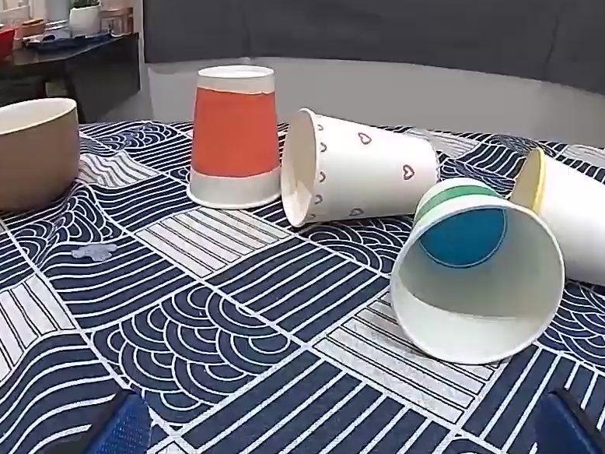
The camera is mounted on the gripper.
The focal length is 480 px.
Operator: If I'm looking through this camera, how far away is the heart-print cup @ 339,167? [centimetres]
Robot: 27.4 centimetres
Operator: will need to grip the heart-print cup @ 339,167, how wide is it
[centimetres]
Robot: 5.8 centimetres
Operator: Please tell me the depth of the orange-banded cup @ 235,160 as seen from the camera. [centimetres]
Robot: 31.3 centimetres
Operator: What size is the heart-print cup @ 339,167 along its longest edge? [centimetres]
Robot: 10.7 centimetres
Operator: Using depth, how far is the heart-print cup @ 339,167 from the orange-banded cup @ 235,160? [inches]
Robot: 3.2 inches
